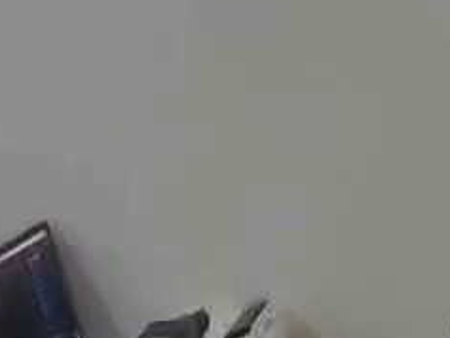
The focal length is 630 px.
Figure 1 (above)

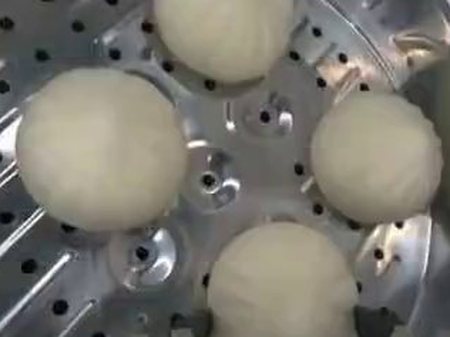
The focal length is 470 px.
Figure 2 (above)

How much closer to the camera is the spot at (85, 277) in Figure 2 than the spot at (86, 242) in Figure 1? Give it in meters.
0.631 metres
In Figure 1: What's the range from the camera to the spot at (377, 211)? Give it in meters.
0.708 metres
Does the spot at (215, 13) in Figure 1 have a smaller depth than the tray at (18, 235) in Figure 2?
no
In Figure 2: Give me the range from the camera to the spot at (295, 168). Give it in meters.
0.270 metres
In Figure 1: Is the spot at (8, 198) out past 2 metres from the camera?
no
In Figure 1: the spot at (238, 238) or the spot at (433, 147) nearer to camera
the spot at (433, 147)
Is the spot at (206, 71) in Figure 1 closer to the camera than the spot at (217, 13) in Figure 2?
no
